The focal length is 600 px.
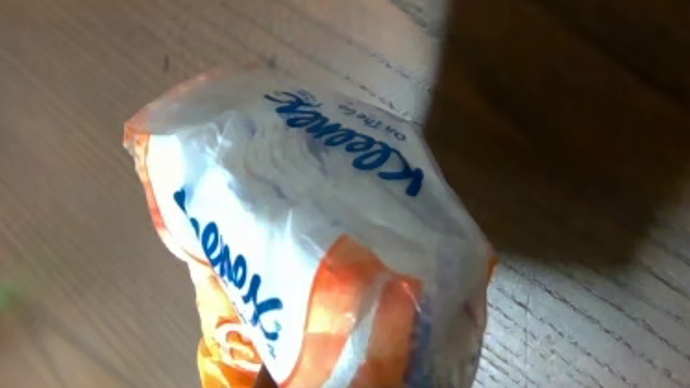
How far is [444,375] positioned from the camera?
2.58 inches

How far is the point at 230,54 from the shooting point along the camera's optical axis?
146 mm

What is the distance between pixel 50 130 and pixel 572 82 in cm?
17.9

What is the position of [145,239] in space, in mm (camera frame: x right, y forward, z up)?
(-67, 200, -15)

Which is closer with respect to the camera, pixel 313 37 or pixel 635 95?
pixel 635 95

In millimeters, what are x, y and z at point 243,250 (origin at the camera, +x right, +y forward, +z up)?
(-12, 72, -7)

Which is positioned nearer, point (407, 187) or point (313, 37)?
point (407, 187)

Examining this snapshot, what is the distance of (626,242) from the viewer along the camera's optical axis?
108 millimetres

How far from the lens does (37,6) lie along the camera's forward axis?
0.613 ft

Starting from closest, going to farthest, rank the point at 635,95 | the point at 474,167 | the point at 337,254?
1. the point at 337,254
2. the point at 635,95
3. the point at 474,167

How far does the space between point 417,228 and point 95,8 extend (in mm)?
143

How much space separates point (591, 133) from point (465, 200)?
0.095 feet

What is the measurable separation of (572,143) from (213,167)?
0.212 feet

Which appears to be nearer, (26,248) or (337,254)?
(337,254)

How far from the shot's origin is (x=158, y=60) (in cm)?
16.3

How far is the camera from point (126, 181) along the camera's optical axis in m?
0.195

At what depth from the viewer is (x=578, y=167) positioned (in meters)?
0.108

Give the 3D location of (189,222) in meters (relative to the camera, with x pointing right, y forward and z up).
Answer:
(-0.021, 0.081, -0.004)

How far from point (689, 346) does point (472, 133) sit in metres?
0.054

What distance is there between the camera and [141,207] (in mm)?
195

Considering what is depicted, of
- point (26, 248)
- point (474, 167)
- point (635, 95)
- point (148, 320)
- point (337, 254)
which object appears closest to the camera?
point (337, 254)

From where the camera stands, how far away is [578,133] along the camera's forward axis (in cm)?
10.5
